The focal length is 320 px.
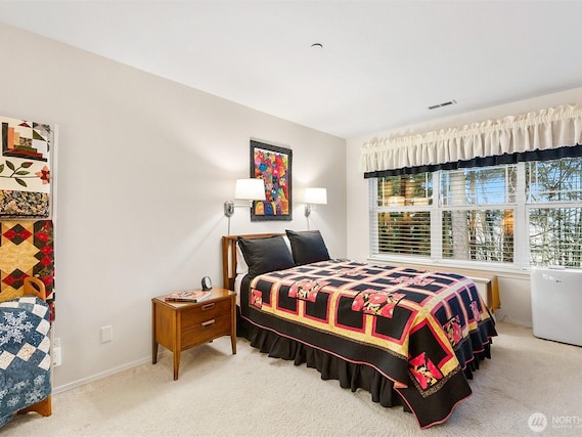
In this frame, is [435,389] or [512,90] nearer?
[435,389]

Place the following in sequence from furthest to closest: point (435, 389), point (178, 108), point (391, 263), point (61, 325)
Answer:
point (391, 263) > point (178, 108) > point (61, 325) > point (435, 389)

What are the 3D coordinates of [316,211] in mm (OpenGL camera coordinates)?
(364, 103, -4445)

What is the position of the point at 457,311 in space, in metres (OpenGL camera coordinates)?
(1.19, -0.66, -2.23)

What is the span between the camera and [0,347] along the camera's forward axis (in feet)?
5.51

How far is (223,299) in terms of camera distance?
2.66 m

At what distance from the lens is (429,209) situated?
4243 mm

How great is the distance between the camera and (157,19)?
2035 mm

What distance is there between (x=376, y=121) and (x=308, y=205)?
55.4 inches

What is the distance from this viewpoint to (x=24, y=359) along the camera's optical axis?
1.75 meters

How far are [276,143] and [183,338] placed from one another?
246 cm

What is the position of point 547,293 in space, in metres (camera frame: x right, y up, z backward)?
(2.46, -0.71, -2.99)

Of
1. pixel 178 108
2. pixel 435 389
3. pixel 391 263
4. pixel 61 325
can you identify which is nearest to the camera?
pixel 435 389

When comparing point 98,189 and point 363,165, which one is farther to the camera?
point 363,165

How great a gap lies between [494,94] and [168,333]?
150 inches

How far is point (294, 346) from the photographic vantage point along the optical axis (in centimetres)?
262

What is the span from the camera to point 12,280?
78.7 inches

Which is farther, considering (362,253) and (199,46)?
(362,253)

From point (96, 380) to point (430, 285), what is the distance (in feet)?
8.62

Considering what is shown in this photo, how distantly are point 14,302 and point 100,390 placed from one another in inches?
34.0

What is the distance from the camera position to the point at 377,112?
147 inches

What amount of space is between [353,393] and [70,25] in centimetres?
309

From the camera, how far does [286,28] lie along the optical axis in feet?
6.93
